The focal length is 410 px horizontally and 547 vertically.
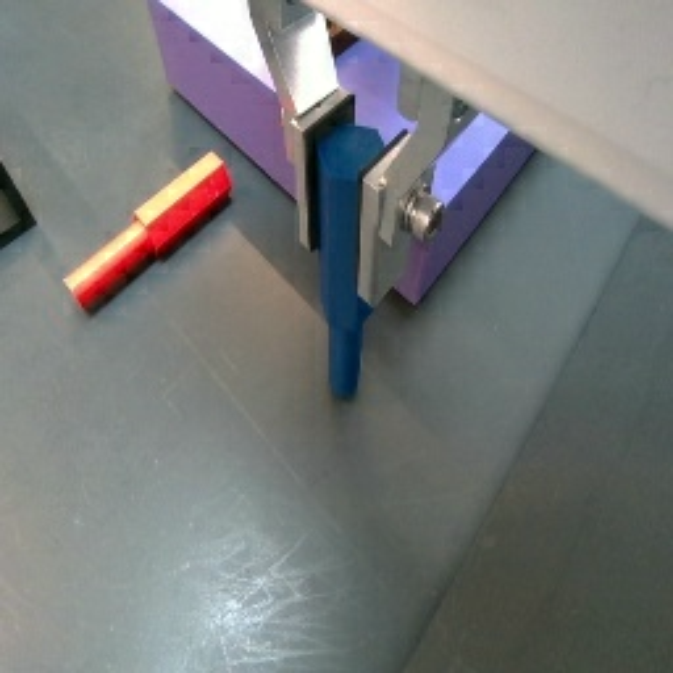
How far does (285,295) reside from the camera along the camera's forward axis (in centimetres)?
23.1

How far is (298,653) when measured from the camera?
159mm

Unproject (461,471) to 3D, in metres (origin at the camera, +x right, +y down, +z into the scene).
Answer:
(0.062, 0.048, 0.191)

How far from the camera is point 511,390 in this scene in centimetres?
20.9

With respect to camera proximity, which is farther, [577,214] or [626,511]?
[577,214]

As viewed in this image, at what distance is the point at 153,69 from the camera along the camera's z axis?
32.0cm

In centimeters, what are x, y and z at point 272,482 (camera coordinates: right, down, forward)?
(-2.6, 5.0, 18.7)

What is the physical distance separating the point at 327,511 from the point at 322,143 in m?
0.12

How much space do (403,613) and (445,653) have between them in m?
0.02

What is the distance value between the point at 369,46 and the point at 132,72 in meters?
0.20

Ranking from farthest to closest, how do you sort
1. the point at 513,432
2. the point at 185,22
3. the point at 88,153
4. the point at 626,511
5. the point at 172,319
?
the point at 88,153 > the point at 185,22 > the point at 172,319 > the point at 513,432 > the point at 626,511

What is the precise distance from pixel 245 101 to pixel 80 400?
0.15 m

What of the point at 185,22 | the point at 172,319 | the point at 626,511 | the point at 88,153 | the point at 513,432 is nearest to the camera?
the point at 626,511

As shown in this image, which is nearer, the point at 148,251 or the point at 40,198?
the point at 148,251

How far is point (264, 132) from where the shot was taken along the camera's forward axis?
24.7cm

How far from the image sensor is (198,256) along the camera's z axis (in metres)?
0.24

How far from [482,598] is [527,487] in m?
0.04

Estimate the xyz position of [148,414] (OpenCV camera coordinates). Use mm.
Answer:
(-88, 29, 200)

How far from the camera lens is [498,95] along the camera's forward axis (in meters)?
0.07

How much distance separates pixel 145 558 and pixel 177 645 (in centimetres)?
3.0

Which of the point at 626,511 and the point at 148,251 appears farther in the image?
the point at 148,251

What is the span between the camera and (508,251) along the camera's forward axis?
0.25 meters

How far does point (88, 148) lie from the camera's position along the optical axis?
0.28m
